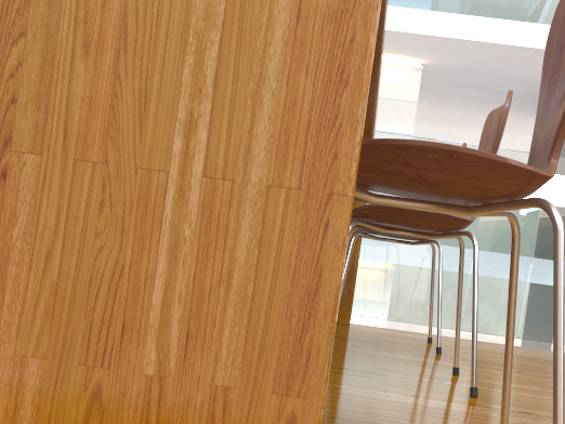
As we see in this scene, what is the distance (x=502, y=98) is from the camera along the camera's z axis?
1116 centimetres

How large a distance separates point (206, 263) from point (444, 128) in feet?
44.2

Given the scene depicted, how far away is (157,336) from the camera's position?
0.70 metres

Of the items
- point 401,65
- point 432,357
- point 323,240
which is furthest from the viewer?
point 401,65

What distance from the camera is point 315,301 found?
0.70 metres

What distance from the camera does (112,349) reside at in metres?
0.71

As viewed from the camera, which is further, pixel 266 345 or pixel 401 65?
pixel 401 65

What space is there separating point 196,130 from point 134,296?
0.43 ft

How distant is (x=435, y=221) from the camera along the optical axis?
85.1 inches

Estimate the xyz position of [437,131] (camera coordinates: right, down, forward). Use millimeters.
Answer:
(2243, -1160, 13921)

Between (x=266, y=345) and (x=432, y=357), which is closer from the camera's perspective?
(x=266, y=345)

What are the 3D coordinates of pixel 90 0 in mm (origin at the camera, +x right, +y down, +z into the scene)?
(-142, -156, 721)

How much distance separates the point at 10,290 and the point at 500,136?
1602mm

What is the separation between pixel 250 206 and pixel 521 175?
18.1 inches

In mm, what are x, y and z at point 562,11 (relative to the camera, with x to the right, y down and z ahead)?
(397, -284, 1374)

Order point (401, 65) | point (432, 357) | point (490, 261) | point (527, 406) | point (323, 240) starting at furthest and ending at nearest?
point (401, 65) > point (490, 261) > point (432, 357) > point (527, 406) > point (323, 240)

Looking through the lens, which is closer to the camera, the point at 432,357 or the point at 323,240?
the point at 323,240

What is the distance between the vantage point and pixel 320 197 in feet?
2.29

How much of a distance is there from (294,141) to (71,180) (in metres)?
0.17

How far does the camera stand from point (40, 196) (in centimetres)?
72

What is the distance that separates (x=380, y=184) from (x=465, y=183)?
123 millimetres

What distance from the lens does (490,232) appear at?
3950mm

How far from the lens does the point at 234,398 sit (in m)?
0.70
